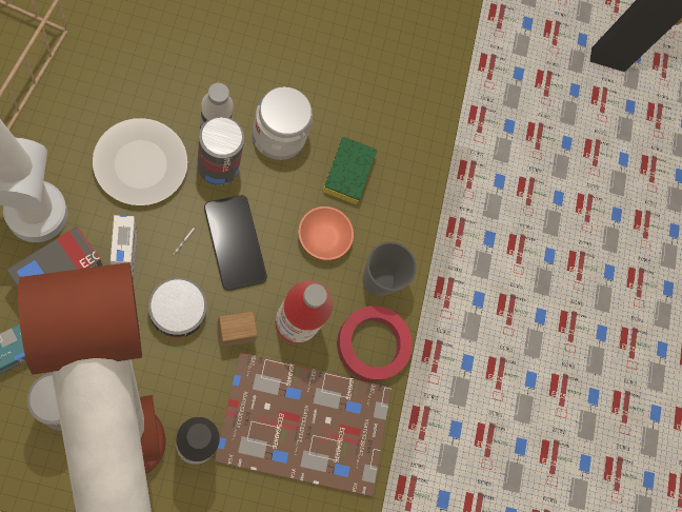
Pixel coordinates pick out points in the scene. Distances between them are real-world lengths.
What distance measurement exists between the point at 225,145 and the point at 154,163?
6.25 inches

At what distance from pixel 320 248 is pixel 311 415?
25.9 centimetres

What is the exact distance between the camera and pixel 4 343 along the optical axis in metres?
1.18

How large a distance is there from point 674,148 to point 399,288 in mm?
1365

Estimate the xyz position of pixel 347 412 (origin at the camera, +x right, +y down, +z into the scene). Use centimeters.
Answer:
(1.0, 23.1, 127.3)

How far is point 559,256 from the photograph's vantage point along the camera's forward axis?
2.16 meters

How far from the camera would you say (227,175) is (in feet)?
4.27

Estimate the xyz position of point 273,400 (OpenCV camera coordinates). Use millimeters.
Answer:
(-100, 212, 1257)

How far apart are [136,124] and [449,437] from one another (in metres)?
1.07

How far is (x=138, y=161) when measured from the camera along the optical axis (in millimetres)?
1321

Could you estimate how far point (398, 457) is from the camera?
76.83 inches

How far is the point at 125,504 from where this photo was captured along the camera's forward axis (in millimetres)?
691

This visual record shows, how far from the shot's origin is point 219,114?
125.9 centimetres

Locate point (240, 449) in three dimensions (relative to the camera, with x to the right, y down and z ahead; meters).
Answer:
(-0.145, 0.277, 1.230)

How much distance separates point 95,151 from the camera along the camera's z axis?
1.30m

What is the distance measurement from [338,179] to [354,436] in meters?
0.40

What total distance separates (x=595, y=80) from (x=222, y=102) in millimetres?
1407

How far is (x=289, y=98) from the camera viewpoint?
50.93 inches
